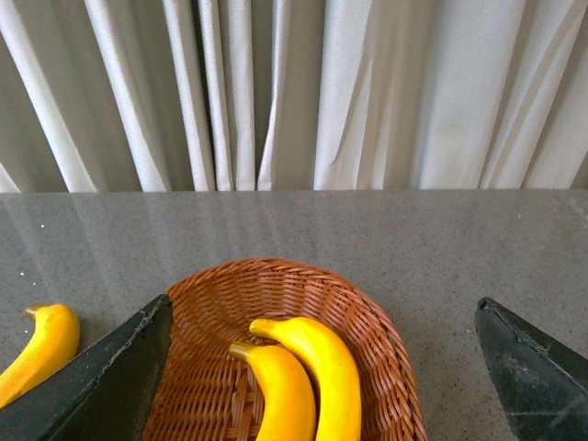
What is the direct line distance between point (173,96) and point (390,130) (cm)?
Approximately 34.8 cm.
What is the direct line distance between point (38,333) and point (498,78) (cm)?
Approximately 63.8 cm.
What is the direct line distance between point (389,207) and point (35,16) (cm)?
Approximately 58.3 cm.
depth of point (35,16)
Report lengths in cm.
Somewhere near 50.2 cm.
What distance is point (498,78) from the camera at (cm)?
Point (498,78) sits about 51.0 cm away.
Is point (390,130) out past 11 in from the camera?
yes
